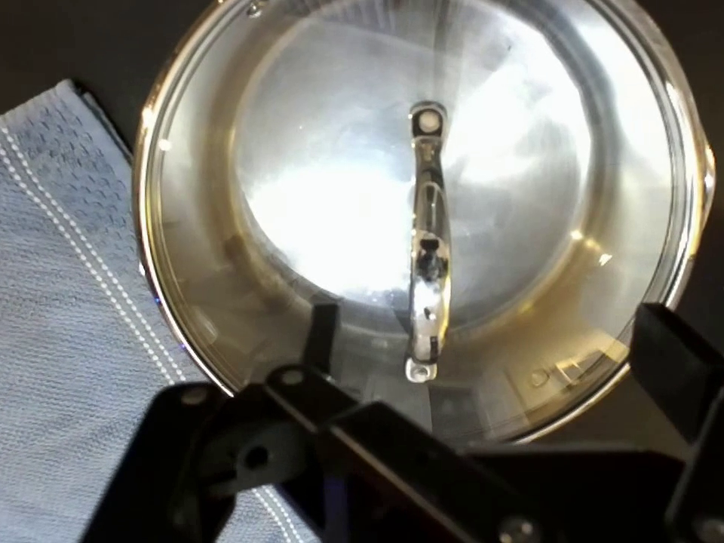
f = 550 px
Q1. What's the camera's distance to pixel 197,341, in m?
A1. approximately 0.253 m

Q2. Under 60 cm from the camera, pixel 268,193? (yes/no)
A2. yes

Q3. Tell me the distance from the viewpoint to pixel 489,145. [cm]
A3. approximately 33.5 cm

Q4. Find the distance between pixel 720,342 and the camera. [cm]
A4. approximately 38.7 cm

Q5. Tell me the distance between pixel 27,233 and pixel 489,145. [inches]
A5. approximately 11.8 in

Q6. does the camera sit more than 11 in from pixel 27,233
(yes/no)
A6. yes

